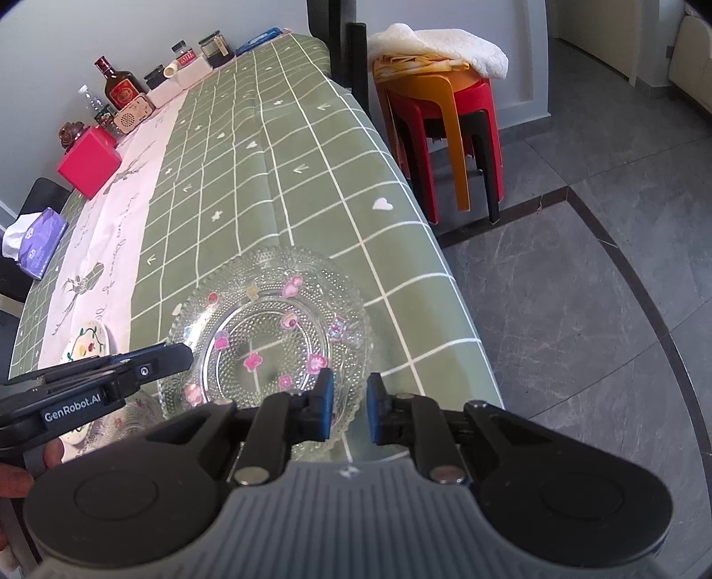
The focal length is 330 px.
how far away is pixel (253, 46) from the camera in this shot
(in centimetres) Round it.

66 centimetres

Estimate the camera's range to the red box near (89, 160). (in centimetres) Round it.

51 centimetres

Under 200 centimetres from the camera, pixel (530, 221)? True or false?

true

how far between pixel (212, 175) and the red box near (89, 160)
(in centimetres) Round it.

45 centimetres

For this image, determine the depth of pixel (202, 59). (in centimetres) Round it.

64 centimetres

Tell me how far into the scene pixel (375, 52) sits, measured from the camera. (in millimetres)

666 millimetres

